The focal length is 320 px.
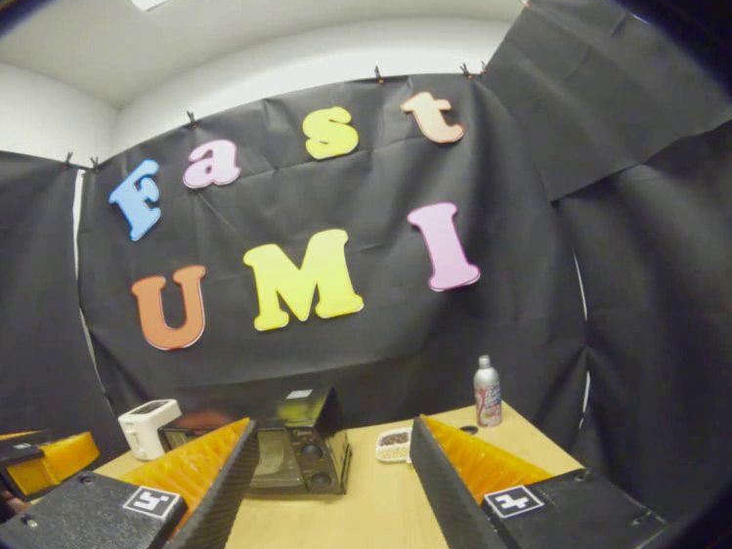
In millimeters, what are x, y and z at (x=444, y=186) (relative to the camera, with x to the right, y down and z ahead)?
(273, -346, 1023)

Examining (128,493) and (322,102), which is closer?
(128,493)

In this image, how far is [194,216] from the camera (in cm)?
100.3

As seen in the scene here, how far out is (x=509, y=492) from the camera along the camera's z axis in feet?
0.208

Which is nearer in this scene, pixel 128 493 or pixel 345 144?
pixel 128 493

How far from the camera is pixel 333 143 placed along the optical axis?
3.512 feet

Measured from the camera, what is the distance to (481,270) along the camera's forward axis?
969mm

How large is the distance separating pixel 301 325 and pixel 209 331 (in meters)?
0.323

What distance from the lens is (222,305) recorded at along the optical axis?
957 mm

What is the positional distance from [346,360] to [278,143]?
92.5 cm

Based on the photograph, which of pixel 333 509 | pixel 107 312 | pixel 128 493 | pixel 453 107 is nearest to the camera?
pixel 128 493

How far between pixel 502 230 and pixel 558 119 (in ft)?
1.648

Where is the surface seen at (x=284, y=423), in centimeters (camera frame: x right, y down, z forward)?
(-13.0, 27.9, 45.2)

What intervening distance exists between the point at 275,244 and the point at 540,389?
3.446ft

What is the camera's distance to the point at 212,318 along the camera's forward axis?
0.948 m

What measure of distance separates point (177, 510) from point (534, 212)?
1173 millimetres

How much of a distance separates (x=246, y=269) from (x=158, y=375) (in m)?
0.565

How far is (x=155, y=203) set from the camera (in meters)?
1.005

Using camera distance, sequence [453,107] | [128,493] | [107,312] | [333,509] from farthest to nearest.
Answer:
[453,107] > [107,312] > [333,509] > [128,493]

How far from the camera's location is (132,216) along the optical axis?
98.7cm

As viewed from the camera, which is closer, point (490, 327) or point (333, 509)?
point (333, 509)

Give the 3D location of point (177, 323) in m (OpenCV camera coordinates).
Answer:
(-0.652, 0.186, 0.936)

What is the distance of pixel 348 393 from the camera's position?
2.982 feet
